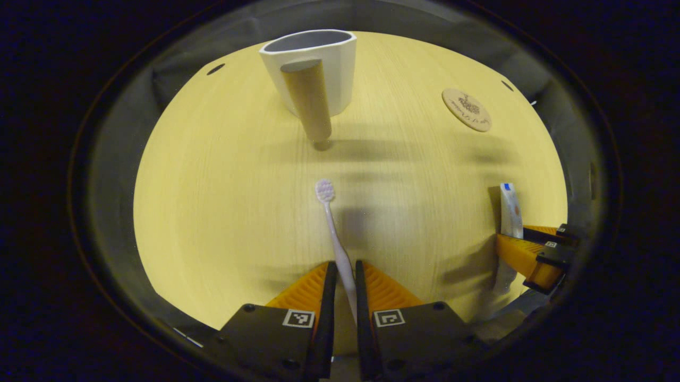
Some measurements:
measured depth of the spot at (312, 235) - 0.14 meters
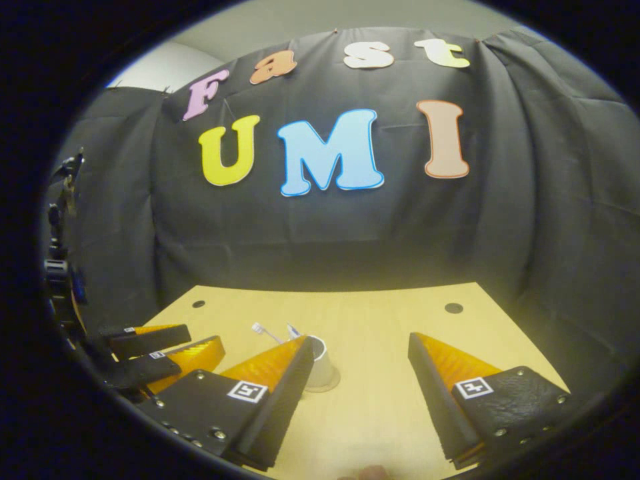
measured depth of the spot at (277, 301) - 0.68 meters
